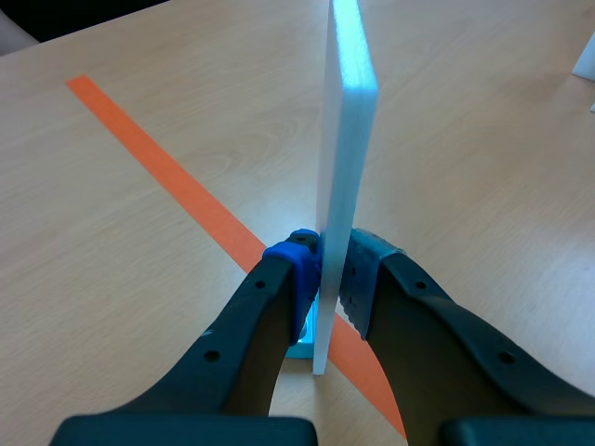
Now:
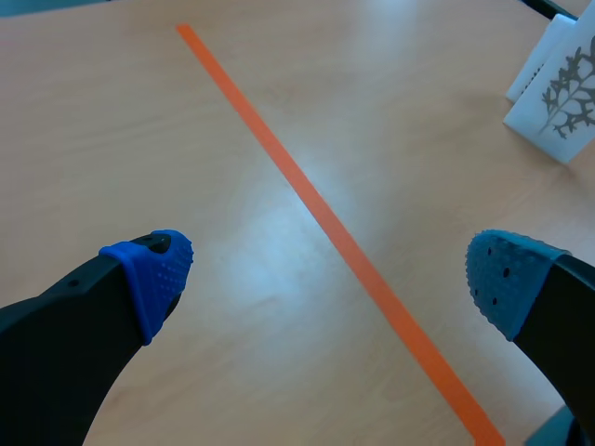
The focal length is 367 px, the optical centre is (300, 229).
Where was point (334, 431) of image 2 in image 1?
out of view
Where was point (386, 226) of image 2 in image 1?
hidden
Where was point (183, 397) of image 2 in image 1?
out of view
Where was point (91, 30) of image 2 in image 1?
out of view
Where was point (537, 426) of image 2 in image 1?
out of view
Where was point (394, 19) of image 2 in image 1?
[379, 16]
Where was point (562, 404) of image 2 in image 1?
out of view
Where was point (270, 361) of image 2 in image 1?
out of view
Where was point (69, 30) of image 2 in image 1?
out of view
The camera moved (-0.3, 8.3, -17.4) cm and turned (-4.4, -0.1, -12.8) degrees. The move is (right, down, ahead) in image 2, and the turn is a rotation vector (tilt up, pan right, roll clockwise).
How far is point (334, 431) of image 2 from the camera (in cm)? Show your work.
Match in image 1: out of view, so can't triangulate
Depth: about 25.2 cm
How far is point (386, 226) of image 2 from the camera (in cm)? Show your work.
Match in image 1: hidden, so can't triangulate
Depth: about 35.0 cm
